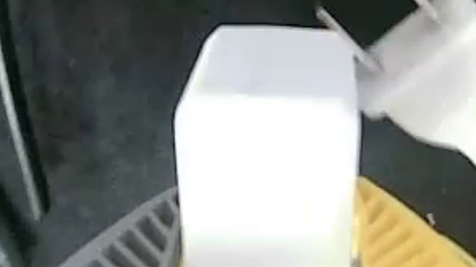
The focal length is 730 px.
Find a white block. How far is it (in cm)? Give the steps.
Pixel: (266, 117)
Endpoints: (182, 220), (352, 220)
Apparent size = 352 - 182 = 170 px
Physical size ~ 2.4 cm
Depth = focal length * physical size / apparent size = 730 * 2.4 / 170 = 10.3 cm
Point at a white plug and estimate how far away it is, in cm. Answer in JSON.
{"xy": [433, 76], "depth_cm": 11.8}
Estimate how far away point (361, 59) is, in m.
0.126
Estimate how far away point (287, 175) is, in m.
0.100
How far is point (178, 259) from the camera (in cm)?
11.0
